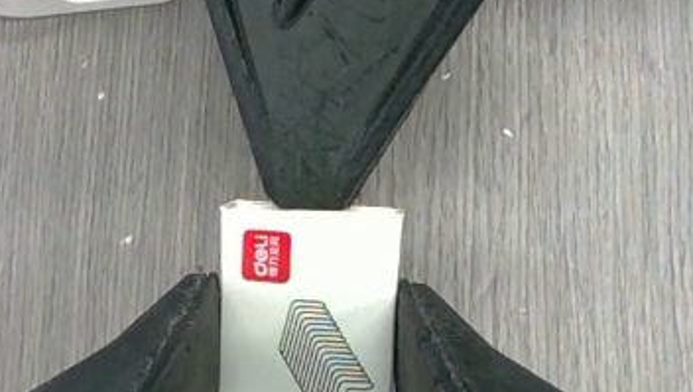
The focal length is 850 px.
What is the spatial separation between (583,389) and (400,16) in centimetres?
13.4

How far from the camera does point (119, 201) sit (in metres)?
0.24

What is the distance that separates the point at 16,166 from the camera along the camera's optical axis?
251 mm

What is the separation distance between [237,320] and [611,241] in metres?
0.12

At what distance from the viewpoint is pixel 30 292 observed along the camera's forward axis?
0.24 meters

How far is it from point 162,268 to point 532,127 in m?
0.11

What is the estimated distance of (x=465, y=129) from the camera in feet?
0.78

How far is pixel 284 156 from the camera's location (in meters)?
0.14

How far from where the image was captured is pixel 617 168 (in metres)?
0.23

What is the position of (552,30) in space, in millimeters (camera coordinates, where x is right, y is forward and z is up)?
(57, 240, 46)

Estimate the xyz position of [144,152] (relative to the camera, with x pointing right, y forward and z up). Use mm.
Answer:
(-59, 247, 13)

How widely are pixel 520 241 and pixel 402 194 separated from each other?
1.35 inches

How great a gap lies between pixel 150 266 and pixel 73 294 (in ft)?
0.08

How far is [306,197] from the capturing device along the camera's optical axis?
0.14m

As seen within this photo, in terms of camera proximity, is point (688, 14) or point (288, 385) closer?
point (288, 385)

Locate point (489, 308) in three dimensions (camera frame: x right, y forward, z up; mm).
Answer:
(38, 228, -30)

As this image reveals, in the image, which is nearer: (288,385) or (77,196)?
(288,385)

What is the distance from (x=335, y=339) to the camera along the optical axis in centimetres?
13.7

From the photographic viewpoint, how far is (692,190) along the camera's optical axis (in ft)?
0.75

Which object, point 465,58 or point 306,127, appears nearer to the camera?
point 306,127
